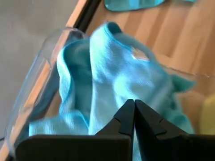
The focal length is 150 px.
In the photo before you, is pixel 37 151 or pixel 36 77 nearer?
pixel 37 151

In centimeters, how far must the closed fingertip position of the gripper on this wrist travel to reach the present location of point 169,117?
8.6

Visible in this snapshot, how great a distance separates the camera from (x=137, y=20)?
29.9 centimetres

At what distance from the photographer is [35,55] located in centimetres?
120.3

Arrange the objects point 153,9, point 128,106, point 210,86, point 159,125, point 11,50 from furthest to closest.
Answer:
point 11,50 > point 153,9 > point 210,86 > point 128,106 > point 159,125

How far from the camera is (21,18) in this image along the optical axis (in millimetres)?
1272

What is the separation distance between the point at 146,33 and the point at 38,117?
26.8 centimetres

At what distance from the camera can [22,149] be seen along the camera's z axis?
0.036 meters

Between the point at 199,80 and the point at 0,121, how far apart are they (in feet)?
4.401

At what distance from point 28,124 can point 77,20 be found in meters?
0.215

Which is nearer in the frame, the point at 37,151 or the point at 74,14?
the point at 37,151

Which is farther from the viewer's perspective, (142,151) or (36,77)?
(36,77)

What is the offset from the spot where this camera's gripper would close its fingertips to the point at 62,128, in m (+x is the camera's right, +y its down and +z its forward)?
(-0.074, 0.036, 0.067)

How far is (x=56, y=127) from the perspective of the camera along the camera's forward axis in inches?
6.93

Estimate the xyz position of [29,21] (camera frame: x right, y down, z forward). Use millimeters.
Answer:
(-637, -488, 1260)

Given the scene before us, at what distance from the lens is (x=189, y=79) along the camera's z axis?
27.0 centimetres

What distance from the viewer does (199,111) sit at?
0.259m

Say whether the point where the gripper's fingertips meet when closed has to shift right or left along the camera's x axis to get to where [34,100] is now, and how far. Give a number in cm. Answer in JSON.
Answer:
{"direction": "left", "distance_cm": 15.7}

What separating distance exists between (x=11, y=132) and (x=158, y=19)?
1.189ft

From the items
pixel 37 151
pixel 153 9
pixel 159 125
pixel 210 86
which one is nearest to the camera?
pixel 37 151

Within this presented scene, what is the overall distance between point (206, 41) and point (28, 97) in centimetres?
37.1

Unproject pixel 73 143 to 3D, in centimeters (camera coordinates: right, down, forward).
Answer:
(-0.8, 1.5, 3.5)

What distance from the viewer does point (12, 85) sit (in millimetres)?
1183

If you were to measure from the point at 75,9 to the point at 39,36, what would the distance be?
1064mm

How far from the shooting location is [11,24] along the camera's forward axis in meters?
1.272

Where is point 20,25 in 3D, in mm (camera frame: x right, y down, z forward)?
(-704, -449, 1261)

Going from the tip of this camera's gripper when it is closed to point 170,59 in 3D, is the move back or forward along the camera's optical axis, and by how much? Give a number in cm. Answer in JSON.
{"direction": "forward", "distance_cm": 17.2}
